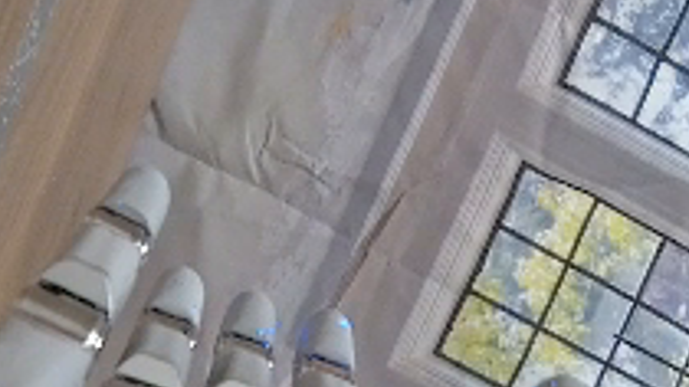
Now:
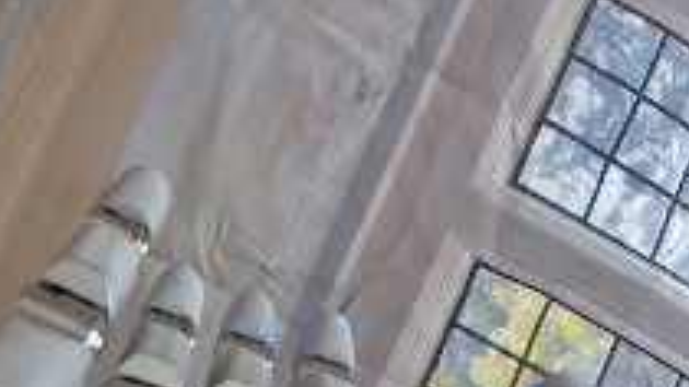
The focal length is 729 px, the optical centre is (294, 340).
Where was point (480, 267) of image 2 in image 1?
[526, 169]
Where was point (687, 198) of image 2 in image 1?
out of view
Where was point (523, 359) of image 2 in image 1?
[568, 260]
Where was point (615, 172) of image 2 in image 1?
[666, 70]
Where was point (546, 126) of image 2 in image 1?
[596, 23]
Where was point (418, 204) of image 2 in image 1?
[465, 107]
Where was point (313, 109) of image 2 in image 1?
[360, 11]
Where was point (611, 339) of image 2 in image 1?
[658, 240]
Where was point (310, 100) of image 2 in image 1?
[356, 1]
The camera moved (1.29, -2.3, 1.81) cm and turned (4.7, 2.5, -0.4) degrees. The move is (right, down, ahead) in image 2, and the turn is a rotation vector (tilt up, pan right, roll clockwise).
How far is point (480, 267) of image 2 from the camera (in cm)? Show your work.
Same point in image 1: (526, 169)
Lens distortion: small, but non-square pixels can throw off triangulation
Depth: about 58.9 cm
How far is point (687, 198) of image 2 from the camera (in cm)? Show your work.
Same point in image 1: out of view, so can't triangulate
Depth: about 61.0 cm
